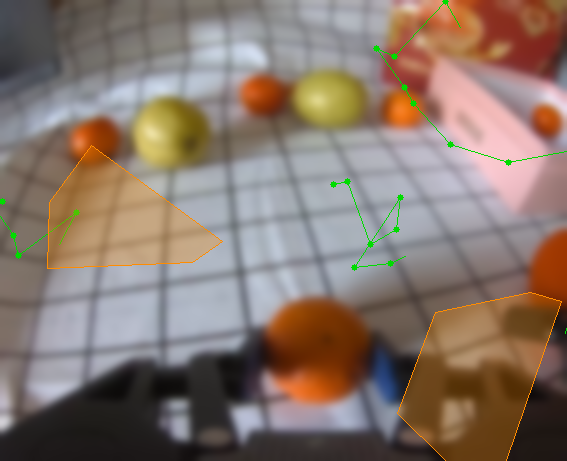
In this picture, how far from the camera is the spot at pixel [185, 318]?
7.0 inches
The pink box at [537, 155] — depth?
7.7 inches
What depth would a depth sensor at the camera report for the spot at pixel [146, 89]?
12.7 inches
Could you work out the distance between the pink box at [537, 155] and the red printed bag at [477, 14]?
8.9 inches
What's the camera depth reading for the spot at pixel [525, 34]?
11.4 inches
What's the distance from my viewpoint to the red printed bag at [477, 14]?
11.5 inches
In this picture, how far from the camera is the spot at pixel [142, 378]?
3.1 inches
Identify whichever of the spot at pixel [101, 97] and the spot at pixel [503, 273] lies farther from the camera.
the spot at pixel [101, 97]
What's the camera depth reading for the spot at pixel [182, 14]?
12.7 inches
